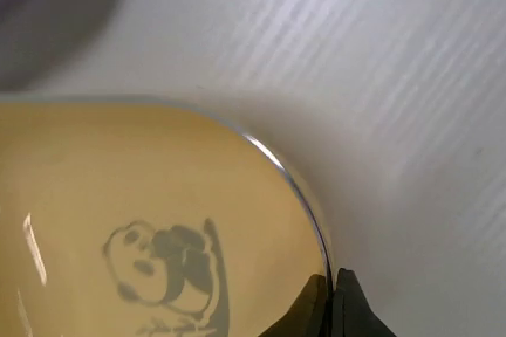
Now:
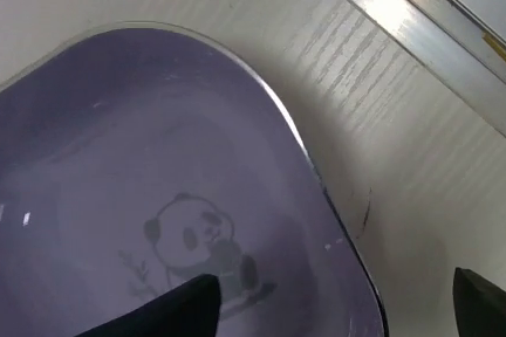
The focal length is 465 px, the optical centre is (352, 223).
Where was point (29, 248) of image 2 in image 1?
out of view
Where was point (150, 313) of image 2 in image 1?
on the gripper
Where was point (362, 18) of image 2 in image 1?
out of view
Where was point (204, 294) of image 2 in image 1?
on the gripper
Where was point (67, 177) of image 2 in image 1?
out of view
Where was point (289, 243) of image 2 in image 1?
out of view
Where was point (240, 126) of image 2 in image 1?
out of view
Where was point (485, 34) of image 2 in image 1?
out of view
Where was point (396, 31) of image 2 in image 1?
out of view
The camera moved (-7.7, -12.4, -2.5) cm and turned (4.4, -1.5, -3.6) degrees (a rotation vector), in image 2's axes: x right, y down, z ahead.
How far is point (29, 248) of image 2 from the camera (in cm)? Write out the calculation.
Match in image 1: out of view, so can't triangulate
Depth ≈ 16.9 cm
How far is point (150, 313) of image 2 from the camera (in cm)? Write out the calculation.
Match in image 1: it moves with the camera, so can't triangulate
Depth ≈ 10.6 cm
